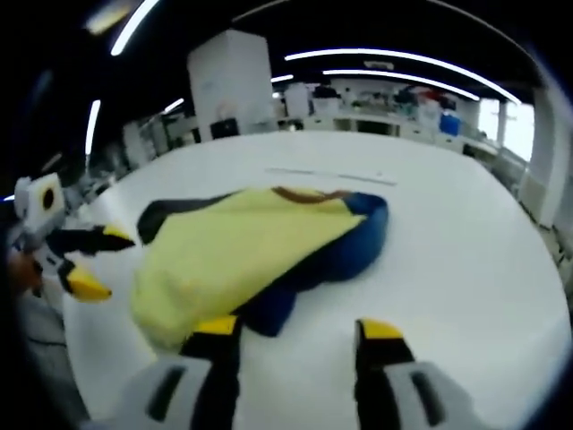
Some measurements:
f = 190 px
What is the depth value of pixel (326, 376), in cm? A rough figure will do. About 10 cm
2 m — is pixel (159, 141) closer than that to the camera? No
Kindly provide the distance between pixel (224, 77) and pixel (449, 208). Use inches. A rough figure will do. About 131 in
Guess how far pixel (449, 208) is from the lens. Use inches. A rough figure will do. About 9 in
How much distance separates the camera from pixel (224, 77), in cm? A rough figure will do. About 209 cm
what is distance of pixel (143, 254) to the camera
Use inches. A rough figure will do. About 9 in
